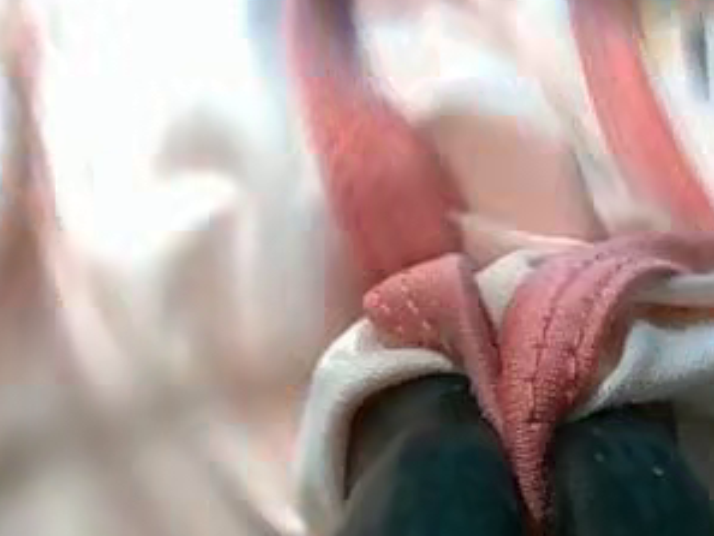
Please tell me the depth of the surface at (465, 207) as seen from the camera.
About 0.117m.
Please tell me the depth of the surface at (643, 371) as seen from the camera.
About 0.077m.
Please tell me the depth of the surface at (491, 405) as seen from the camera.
About 0.077m.
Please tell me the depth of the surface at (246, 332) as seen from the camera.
About 0.108m.
